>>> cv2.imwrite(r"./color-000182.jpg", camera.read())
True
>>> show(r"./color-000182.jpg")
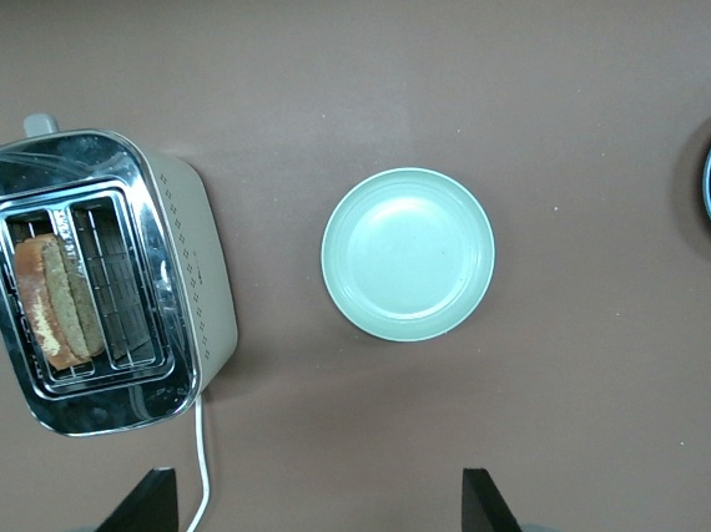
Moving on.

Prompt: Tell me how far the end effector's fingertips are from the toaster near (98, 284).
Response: It measures 12.7in.

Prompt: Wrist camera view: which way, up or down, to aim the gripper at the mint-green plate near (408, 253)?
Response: Camera frame says up.

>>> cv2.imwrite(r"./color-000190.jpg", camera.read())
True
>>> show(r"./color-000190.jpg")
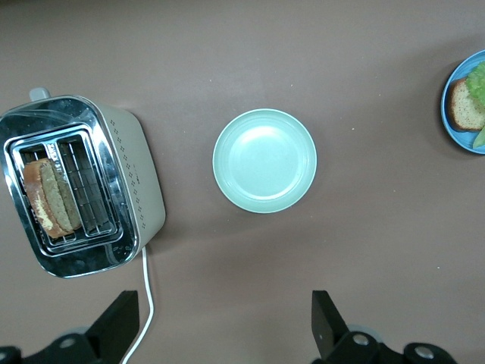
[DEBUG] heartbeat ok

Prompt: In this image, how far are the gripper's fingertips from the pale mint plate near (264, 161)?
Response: I'd put it at 16.9in.

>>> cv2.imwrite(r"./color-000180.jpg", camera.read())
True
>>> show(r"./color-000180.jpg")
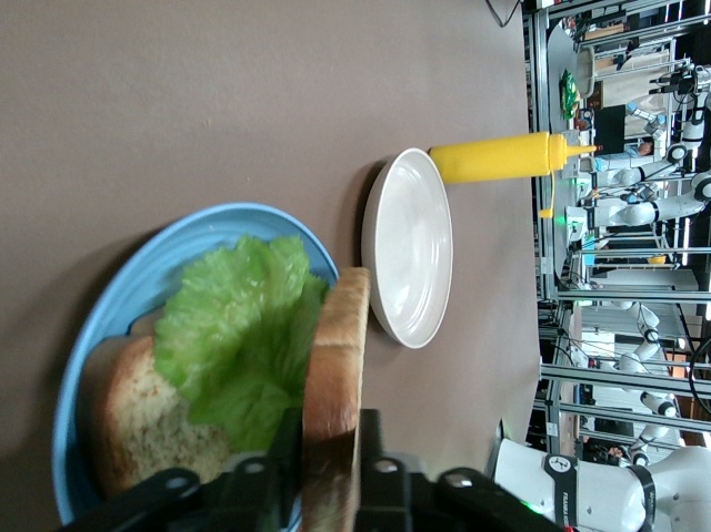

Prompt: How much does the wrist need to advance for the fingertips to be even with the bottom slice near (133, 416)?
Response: About 0.5in.

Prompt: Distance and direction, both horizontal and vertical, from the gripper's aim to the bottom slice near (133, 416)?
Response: 3.3in left and 0.0in up, then it's aligned.

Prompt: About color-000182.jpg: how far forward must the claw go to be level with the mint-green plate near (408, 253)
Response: 16.3in along the approach axis.

